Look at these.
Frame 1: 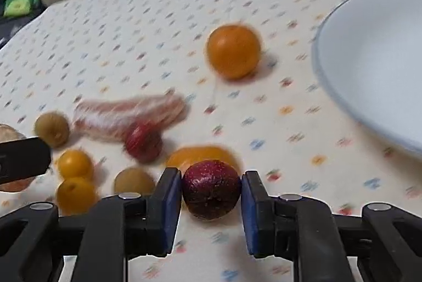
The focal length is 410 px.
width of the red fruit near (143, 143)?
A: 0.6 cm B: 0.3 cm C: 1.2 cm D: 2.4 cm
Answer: D
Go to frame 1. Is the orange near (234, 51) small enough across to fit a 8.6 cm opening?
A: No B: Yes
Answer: B
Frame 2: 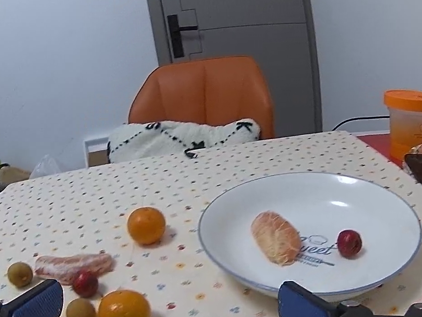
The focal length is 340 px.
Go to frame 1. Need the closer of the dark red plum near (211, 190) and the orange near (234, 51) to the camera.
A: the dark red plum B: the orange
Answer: A
